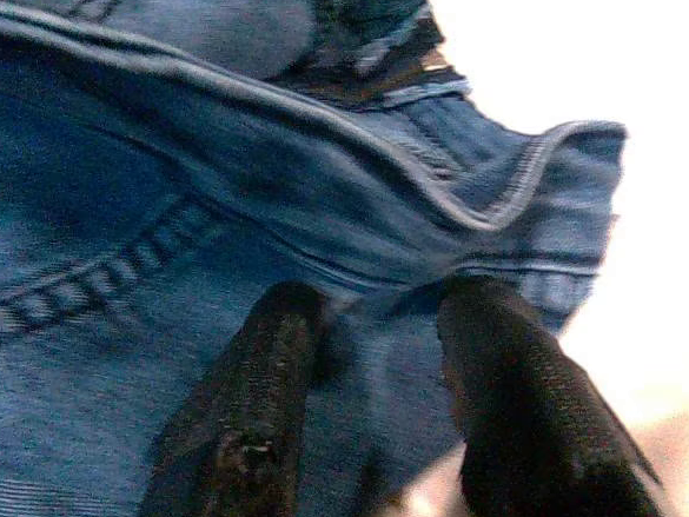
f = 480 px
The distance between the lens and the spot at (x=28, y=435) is 8.7 cm.
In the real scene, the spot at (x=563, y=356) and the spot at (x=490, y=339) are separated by 1.1 cm, point to point.
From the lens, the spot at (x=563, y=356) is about 6.9 cm away.
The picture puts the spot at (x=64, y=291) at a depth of 9.9 cm.
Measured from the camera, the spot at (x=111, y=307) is 10.0 cm away.
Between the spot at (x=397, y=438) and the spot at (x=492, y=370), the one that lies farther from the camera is the spot at (x=397, y=438).
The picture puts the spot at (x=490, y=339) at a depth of 7.5 cm.
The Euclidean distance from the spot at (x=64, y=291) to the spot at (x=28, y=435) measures 2.8 cm.
